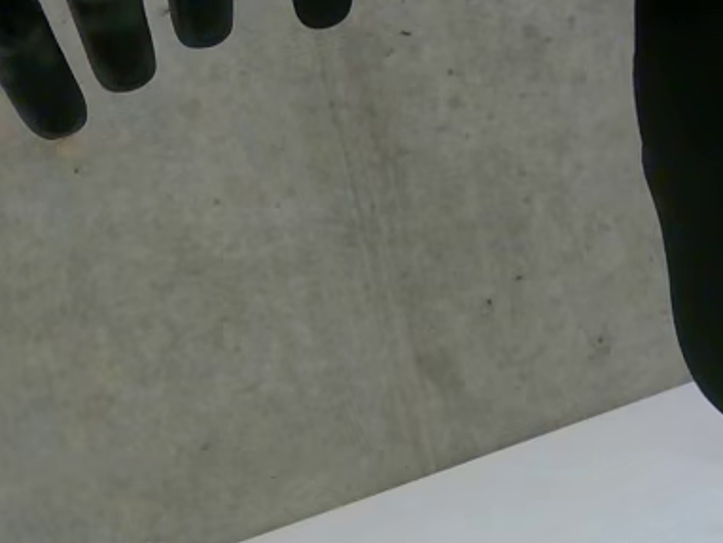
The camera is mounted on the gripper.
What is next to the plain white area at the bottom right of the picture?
A mottled grey surface lies next to it, meeting it along a slanted straight edge.

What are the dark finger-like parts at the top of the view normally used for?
Gripping and holding things.

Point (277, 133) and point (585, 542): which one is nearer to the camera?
point (585, 542)

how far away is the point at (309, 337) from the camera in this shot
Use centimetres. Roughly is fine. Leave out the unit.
71

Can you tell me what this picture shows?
It shows a mottled grey surface with faint streaks and small dark specks, a plain white area at the lower right, and black finger-like gripper parts at the top and right edges.

